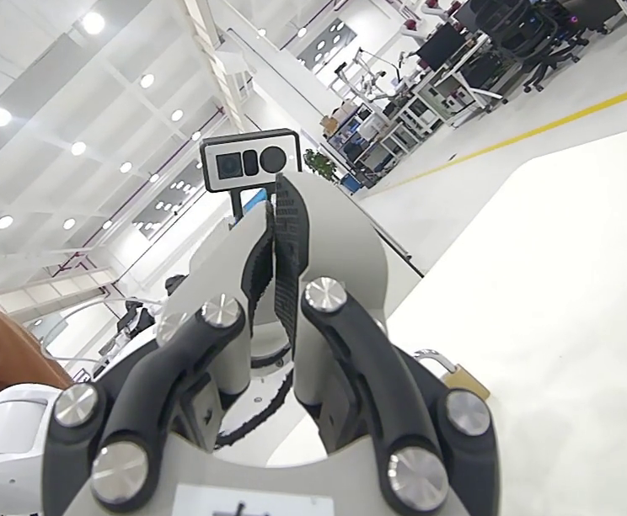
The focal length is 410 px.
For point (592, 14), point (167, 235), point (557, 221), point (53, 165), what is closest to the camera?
point (557, 221)

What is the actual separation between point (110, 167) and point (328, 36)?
4.093 meters

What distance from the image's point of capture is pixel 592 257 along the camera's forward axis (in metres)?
0.383

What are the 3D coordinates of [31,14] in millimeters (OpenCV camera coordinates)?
(-2129, -1848, 2516)

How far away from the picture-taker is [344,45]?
20.737 feet

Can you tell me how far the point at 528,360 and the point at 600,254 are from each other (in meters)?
0.115

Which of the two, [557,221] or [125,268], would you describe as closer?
[557,221]

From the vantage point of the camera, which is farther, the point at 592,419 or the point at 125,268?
the point at 125,268

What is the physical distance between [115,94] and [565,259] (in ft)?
16.590

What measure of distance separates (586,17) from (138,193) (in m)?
5.997

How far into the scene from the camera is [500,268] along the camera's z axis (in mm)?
497

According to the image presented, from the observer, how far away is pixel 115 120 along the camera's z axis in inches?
185.03

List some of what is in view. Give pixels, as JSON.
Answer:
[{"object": "brass padlock", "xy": [465, 380]}]

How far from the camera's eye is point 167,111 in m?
5.493

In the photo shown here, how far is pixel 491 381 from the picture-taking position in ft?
1.228

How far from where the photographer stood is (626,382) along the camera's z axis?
27.4cm

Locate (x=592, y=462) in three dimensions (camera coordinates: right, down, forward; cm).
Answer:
(15.8, 11.5, 25.6)

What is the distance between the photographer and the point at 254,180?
10.74 inches
